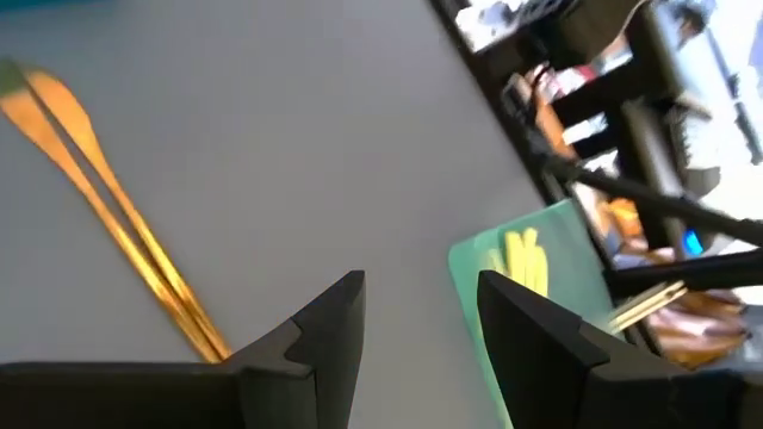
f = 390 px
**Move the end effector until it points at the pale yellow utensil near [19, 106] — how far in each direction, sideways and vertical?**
Just 8.6 inches left and 1.6 inches up.

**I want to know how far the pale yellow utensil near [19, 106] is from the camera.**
Around 8.6 inches.

